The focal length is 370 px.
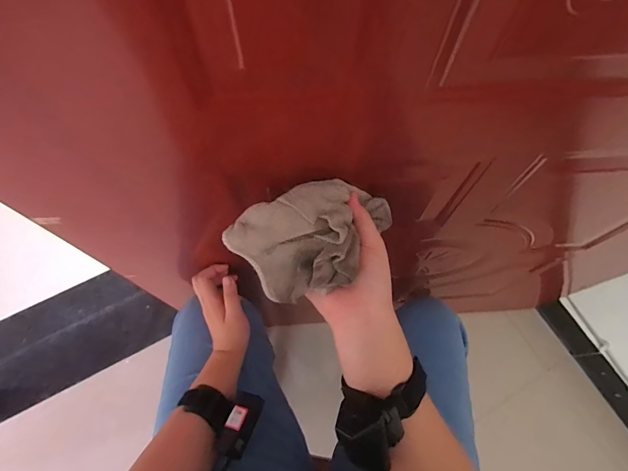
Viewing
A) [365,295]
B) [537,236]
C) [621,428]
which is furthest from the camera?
[621,428]

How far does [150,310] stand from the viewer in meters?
1.085

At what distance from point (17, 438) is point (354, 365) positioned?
1.189 m

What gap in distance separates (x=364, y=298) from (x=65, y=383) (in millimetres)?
1078

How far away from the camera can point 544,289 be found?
1062 millimetres

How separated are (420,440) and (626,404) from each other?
934mm

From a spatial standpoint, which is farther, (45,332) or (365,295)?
(45,332)

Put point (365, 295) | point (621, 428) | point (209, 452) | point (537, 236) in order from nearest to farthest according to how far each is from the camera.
point (365, 295) → point (209, 452) → point (537, 236) → point (621, 428)

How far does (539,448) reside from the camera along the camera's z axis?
1.057m

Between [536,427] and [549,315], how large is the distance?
327 mm

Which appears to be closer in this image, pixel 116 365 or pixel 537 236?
pixel 537 236

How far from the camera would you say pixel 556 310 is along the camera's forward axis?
3.441 feet

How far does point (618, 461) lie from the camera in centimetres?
96.6

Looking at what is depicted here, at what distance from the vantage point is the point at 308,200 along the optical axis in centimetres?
30.6

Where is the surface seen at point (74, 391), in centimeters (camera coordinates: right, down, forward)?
(-65.6, 42.8, 102.8)

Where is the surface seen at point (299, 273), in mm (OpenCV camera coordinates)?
(-12, 31, 307)

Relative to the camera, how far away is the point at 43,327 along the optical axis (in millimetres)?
1073

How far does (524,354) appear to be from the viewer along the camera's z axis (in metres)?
1.104

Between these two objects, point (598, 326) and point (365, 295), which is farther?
point (598, 326)

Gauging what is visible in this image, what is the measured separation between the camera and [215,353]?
1.665 feet

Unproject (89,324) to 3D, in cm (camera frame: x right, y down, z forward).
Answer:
(-64.5, 25.4, 107.5)

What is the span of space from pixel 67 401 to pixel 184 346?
0.726 meters

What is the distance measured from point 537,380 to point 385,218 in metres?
1.033
